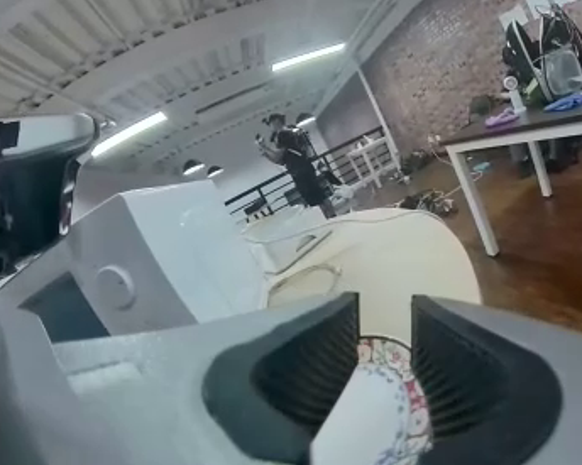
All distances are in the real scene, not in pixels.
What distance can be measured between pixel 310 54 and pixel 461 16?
2094mm

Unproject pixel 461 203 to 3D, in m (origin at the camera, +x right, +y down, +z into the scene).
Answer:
(1.407, -0.197, 1.837)

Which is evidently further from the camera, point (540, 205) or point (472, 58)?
point (472, 58)

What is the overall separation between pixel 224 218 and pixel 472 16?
3224 mm

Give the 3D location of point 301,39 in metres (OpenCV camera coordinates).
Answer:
(-0.024, -3.106, 3.571)

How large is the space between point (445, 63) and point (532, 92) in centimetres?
260.6

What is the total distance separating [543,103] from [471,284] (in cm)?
104.1

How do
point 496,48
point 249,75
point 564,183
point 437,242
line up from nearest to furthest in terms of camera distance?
point 437,242 → point 564,183 → point 496,48 → point 249,75

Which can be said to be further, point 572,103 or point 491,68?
point 491,68

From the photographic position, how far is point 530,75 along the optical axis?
1.911 feet

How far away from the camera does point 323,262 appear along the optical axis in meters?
0.540

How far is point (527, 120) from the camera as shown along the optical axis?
22.56 inches

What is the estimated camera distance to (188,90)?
3.965 meters

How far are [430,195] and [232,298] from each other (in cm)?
226.4

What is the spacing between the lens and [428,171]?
10.377 feet

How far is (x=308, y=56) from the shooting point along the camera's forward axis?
312.0 cm

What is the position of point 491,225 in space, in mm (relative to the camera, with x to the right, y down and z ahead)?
(1279, 11, 1348)

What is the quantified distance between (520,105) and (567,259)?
0.773 metres

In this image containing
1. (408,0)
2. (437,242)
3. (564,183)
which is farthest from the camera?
(408,0)

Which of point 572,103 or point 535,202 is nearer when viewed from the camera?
point 572,103

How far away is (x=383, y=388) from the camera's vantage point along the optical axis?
0.690ft

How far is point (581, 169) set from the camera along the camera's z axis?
102.0 centimetres

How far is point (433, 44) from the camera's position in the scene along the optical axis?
2.402 metres
